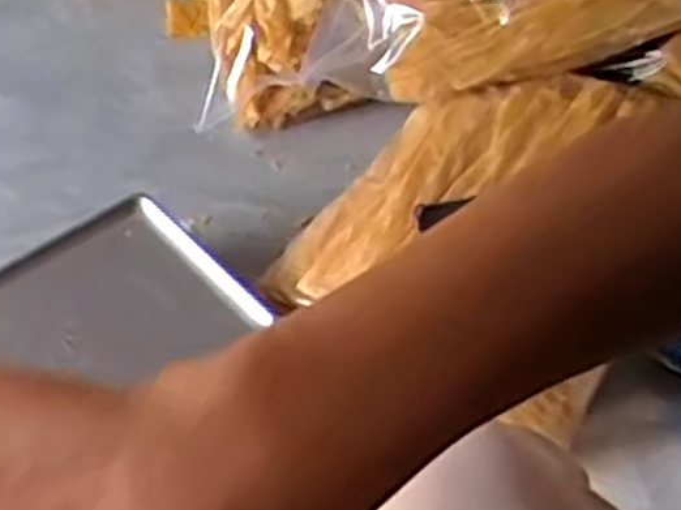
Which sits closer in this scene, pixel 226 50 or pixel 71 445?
pixel 71 445

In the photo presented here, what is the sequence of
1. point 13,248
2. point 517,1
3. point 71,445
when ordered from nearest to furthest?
1. point 71,445
2. point 517,1
3. point 13,248

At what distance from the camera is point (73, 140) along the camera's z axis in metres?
1.257

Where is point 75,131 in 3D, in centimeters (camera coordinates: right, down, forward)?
(-32.9, -15.3, 126.5)

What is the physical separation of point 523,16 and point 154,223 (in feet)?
1.371

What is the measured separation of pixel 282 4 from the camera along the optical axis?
1219 millimetres

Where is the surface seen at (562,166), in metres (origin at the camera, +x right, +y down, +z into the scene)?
(0.067, -0.027, 0.317)

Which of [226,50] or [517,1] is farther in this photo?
[226,50]

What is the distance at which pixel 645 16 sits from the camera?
1.014 meters

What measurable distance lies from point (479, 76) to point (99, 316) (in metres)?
0.452

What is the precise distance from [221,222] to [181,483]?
983 mm

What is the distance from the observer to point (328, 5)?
1195mm

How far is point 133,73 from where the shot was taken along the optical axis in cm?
134.4

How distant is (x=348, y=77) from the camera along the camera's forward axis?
1.092 m

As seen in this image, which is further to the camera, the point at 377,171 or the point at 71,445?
the point at 377,171

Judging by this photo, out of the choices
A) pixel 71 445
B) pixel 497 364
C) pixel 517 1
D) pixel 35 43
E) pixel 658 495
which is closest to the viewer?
pixel 71 445

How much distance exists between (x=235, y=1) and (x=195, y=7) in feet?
0.653

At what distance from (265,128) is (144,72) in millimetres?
193

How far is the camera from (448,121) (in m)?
1.036

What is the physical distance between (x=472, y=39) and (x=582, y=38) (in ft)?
0.348

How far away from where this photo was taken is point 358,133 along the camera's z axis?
1.275 meters

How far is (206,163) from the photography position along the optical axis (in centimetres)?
124.9

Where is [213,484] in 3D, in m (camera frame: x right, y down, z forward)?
(-0.029, 0.053, 0.240)
